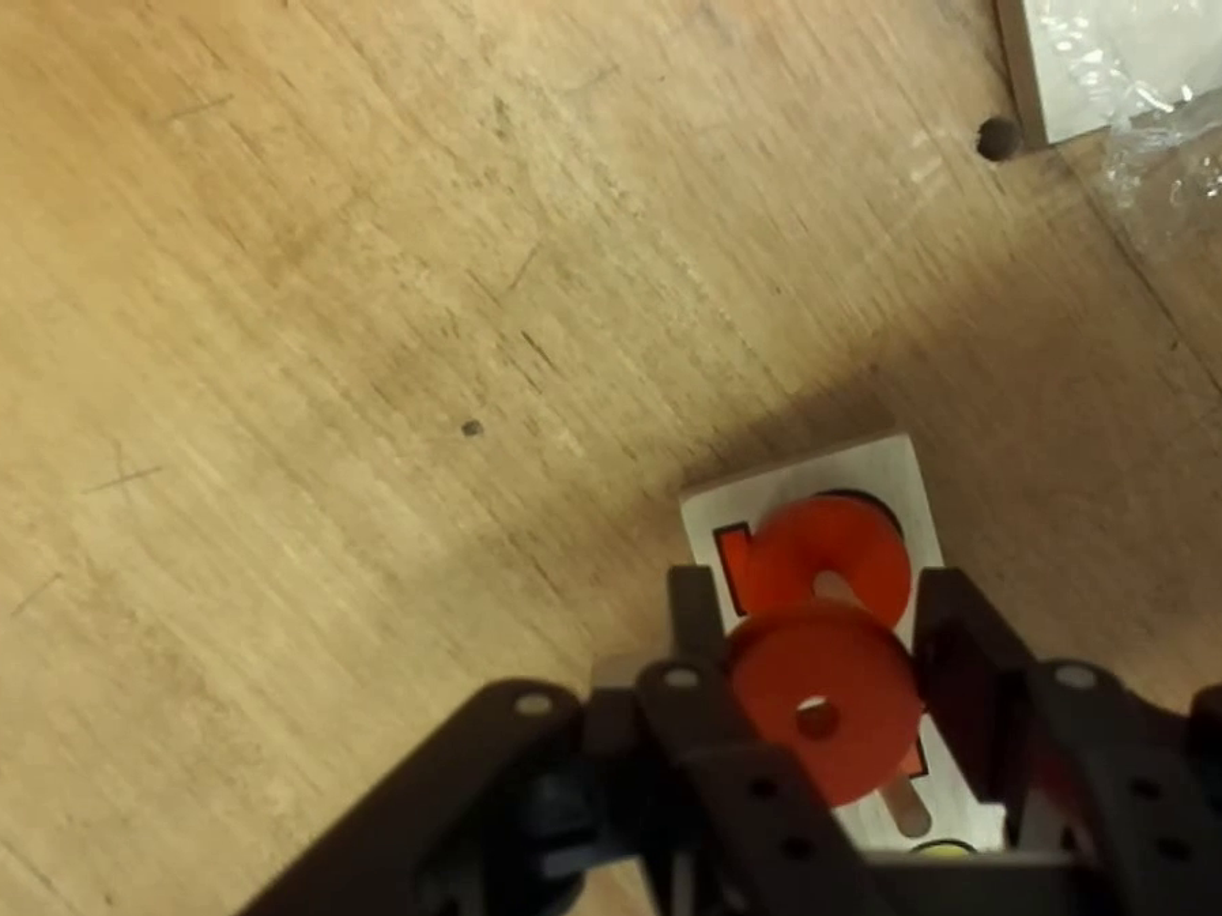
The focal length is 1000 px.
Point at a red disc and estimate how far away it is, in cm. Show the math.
Pixel: (819, 662)
Opposite edges: (756, 615), (903, 759)
Apparent span = √((903 - 756)² + (759 - 615)²) = 206 px
Actual span ≈ 3.2 cm
Depth = focal length · actual span / apparent span = 1000 · 3.2 / 206 = 15.5 cm
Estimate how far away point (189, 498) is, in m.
0.237
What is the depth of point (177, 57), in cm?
21.7
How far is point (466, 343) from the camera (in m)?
0.229
